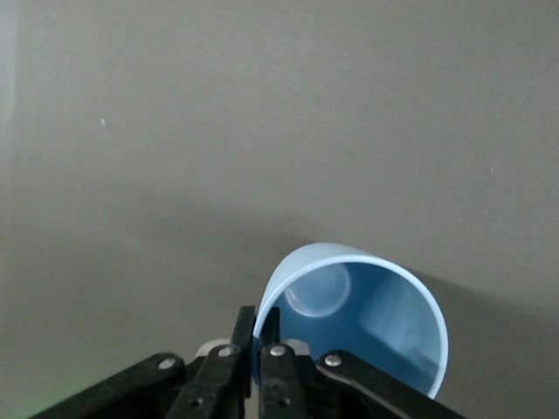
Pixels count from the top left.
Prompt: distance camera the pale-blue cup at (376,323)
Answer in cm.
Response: 19

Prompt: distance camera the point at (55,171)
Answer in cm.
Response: 36

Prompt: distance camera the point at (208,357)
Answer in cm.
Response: 12

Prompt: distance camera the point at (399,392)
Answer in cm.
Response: 9

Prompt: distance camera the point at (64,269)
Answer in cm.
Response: 37

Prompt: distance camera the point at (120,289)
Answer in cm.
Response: 35

